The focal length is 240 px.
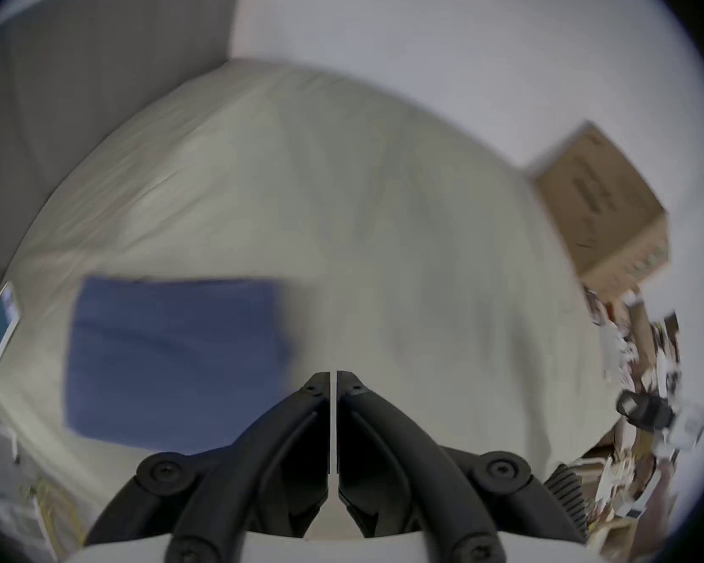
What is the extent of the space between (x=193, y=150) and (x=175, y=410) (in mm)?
367

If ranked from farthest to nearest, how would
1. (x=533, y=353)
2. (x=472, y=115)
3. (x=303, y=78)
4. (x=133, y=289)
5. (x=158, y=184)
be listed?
(x=472, y=115) → (x=303, y=78) → (x=533, y=353) → (x=158, y=184) → (x=133, y=289)

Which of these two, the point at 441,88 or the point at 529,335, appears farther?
the point at 441,88

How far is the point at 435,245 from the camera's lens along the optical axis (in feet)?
1.276

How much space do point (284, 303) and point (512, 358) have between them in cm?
39.2

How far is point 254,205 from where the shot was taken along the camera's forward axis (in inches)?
11.32

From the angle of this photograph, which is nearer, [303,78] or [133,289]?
[133,289]

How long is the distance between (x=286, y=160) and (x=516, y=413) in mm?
573

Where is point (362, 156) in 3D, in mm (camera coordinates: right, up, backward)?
(25, 246, -432)

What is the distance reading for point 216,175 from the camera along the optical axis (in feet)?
0.937

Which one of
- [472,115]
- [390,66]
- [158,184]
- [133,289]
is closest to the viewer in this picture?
[133,289]

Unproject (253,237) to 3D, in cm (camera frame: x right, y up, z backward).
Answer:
(-11.7, 5.3, -26.8)

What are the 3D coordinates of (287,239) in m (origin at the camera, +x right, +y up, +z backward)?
(-0.079, 0.052, -0.284)

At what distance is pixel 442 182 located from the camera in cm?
51.4

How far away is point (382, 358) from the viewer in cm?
26.5

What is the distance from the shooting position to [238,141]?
0.331 m

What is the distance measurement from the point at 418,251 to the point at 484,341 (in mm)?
181

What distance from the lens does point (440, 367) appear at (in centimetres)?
29.0

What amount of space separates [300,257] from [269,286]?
0.053m

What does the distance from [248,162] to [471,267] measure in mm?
419

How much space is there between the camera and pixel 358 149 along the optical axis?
440 mm

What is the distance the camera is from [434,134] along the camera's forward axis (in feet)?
2.239

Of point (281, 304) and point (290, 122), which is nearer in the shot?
point (281, 304)
